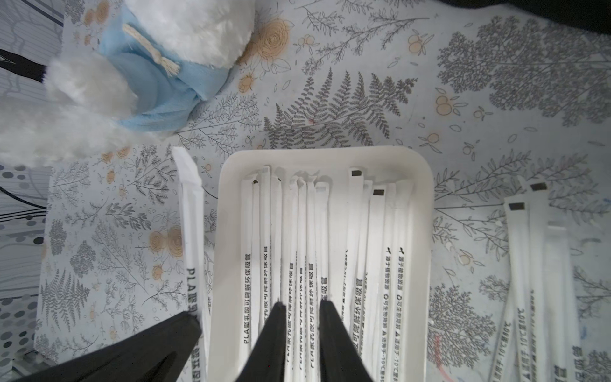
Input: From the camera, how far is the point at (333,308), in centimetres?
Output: 8.6 cm.
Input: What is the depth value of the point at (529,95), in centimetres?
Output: 16.2 cm from the camera.
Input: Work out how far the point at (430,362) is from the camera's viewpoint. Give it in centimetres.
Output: It's about 17.7 cm away.
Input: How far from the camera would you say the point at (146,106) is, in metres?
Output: The depth is 0.198 m.
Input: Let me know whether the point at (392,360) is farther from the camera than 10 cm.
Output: yes
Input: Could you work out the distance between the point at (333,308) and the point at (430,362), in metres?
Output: Straight line: 0.157 m.
